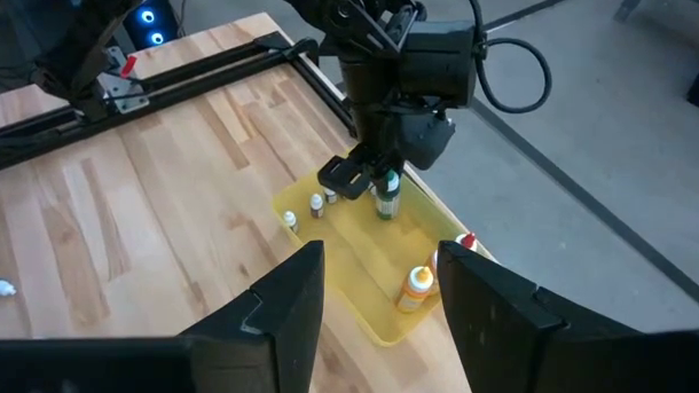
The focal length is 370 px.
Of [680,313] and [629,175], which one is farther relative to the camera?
[629,175]

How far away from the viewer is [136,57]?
0.75 meters

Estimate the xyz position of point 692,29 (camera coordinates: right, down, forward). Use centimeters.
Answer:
(233.0, -113.4, 249.0)

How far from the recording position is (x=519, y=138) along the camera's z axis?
1879mm

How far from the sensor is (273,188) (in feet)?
2.00

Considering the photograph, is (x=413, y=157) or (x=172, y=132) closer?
(x=413, y=157)

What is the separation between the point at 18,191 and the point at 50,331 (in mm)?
252

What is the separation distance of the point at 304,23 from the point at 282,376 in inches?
100.27

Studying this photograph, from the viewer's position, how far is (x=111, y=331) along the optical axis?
0.48 metres

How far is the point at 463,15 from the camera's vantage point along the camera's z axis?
2459 millimetres

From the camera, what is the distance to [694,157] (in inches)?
73.68

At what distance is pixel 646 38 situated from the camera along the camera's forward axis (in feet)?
7.94

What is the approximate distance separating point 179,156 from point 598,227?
1702mm

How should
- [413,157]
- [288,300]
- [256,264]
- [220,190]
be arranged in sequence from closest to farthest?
[288,300]
[413,157]
[256,264]
[220,190]

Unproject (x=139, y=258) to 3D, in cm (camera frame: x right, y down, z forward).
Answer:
(-30.0, 8.8, 53.3)

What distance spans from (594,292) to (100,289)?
1615 millimetres

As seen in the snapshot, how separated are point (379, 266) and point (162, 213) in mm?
342

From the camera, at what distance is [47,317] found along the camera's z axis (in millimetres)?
483

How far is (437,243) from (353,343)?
193 mm

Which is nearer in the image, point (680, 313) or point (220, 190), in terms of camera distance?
point (220, 190)

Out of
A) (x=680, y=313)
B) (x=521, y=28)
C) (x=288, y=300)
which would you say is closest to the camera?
(x=288, y=300)

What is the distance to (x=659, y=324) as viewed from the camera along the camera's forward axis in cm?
138.2

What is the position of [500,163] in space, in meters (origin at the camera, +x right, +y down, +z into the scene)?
(0.723, -0.160, 1.780)
